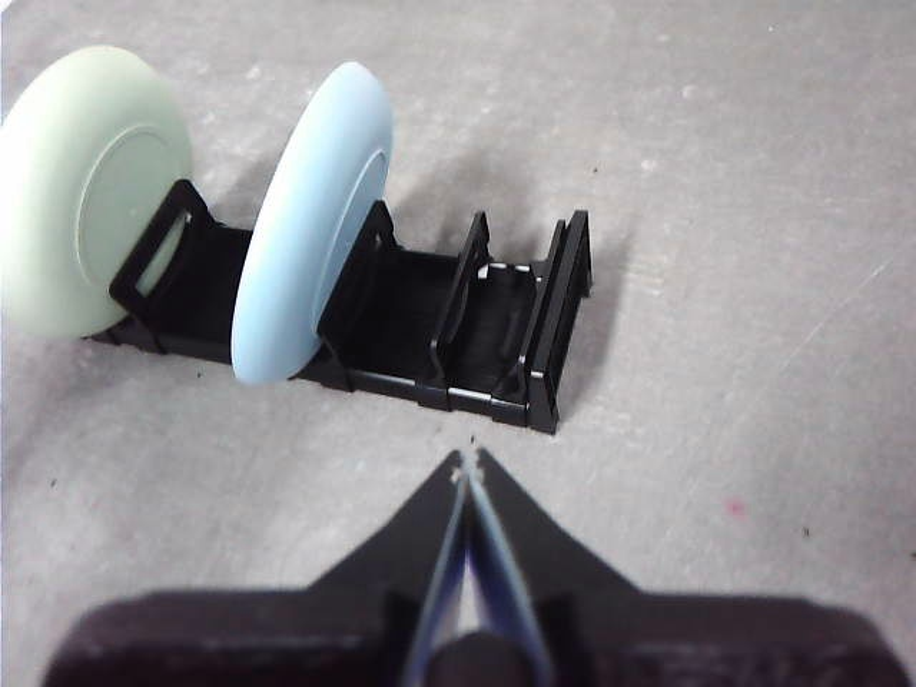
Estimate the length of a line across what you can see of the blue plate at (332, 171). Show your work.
True size ≈ 18.1 cm
Edges: (246, 381), (373, 76)
Size in pixels = √((373 − 246)² + (381 − 76)²) = 330 px
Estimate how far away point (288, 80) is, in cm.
63.9
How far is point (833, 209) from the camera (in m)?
0.449
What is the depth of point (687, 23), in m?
0.572
